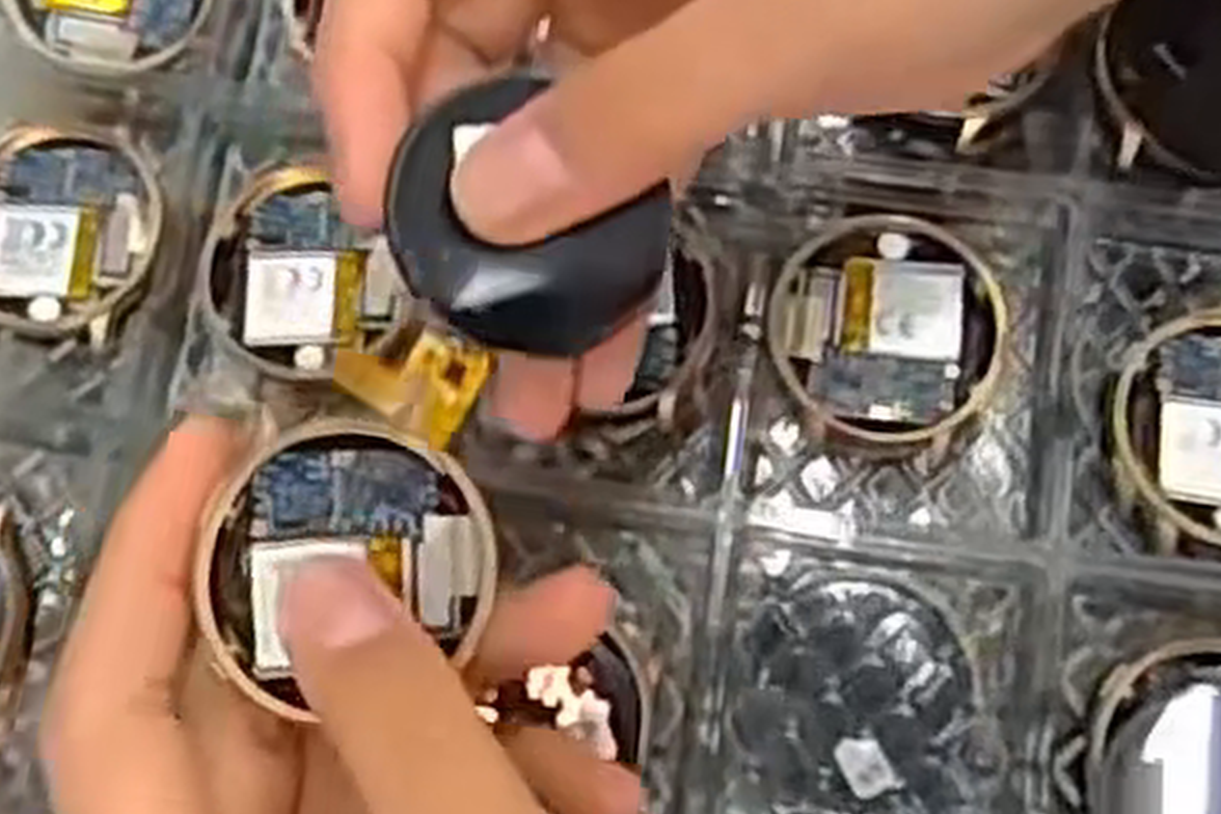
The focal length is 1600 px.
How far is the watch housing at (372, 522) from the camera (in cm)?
24.0
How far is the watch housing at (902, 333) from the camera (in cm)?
30.6
